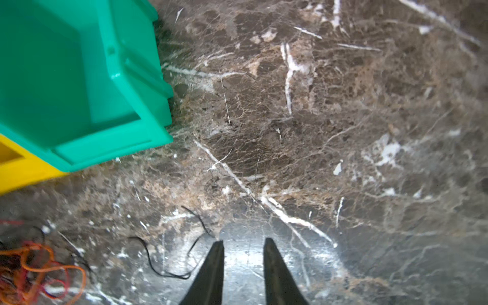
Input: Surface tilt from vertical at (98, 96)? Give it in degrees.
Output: 88 degrees.
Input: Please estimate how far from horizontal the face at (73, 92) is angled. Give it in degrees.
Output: 88 degrees.
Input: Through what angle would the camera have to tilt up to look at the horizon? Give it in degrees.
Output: 81 degrees.
